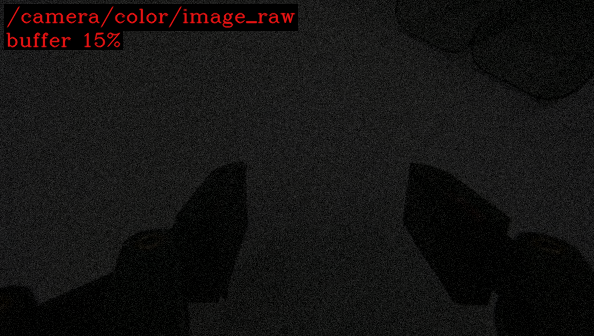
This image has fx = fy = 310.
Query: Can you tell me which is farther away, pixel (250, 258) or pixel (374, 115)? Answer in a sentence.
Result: Of pixel (250, 258) and pixel (374, 115), the one sitting further away is pixel (374, 115).
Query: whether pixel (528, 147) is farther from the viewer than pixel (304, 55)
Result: Nope.
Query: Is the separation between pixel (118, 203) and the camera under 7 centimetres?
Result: Nope.
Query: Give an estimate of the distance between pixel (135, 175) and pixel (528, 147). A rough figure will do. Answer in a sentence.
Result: The direct distance between pixel (135, 175) and pixel (528, 147) works out to 25 centimetres.
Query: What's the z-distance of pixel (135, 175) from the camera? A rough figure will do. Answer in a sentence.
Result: In this image, the depth of pixel (135, 175) is roughly 17 centimetres.
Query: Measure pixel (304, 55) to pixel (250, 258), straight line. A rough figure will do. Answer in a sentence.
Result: A straight line from pixel (304, 55) to pixel (250, 258) would be 18 centimetres long.
